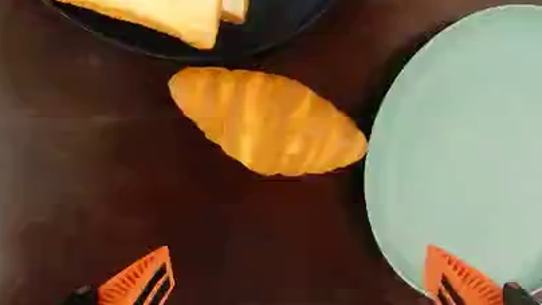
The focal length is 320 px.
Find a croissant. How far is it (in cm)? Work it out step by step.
Location: (268, 122)
Opposite edges: (186, 68), (338, 167)
Apparent size = √((338 - 186)² + (167 - 68)²) = 181 px
Physical size ≈ 12.2 cm
Depth = focal length · physical size / apparent size = 320 · 12.2 / 181 = 21.6 cm
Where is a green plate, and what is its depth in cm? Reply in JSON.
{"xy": [498, 153], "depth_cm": 27.8}
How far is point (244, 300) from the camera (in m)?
0.270
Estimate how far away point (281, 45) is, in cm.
23.4
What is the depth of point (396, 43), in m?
0.249
